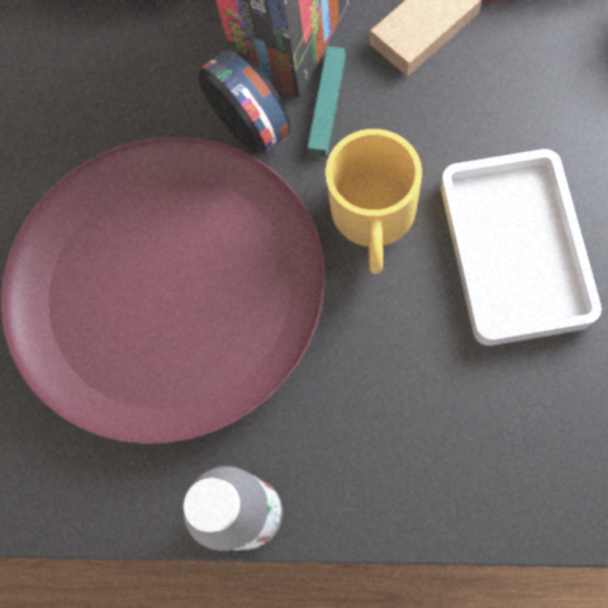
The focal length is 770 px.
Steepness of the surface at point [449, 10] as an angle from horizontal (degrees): 0
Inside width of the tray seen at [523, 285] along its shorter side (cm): 9
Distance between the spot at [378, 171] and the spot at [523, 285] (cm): 16
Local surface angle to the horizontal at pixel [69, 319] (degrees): 0
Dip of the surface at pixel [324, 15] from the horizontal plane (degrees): 90
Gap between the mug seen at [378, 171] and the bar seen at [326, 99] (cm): 3
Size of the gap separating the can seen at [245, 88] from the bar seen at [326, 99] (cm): 2
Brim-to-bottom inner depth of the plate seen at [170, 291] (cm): 2
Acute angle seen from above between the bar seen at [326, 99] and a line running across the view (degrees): 80
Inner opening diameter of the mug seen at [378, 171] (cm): 7
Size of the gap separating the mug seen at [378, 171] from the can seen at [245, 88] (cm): 5
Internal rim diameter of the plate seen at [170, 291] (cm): 26
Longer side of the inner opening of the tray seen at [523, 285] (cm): 14
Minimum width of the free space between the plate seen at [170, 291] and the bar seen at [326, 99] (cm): 4
